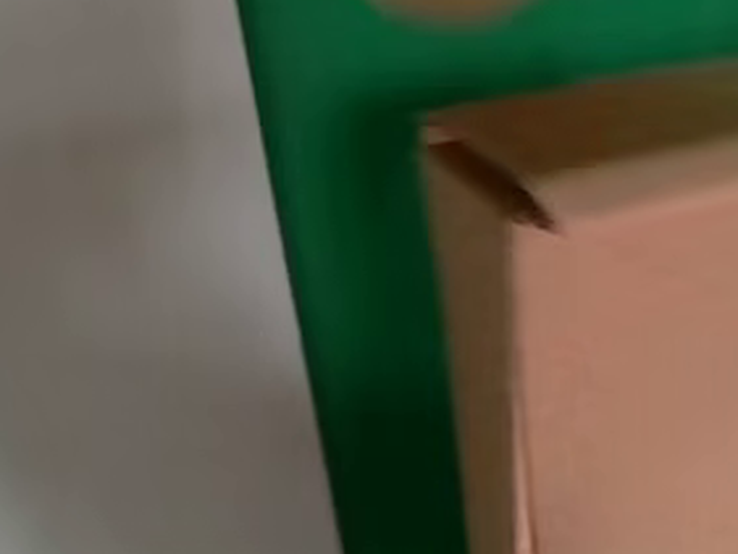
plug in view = N
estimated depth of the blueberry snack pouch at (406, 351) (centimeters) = Blueberry snack pouch not found
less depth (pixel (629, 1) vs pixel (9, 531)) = pixel (9, 531)
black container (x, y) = Not found
